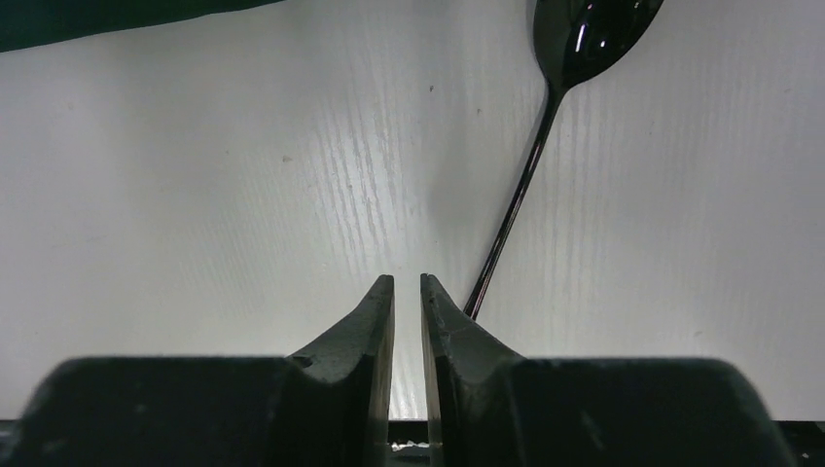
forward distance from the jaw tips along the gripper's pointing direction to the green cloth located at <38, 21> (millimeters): 89
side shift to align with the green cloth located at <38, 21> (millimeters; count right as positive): -146
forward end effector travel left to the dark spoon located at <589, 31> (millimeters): 60
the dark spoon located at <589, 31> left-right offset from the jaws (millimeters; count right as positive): 61
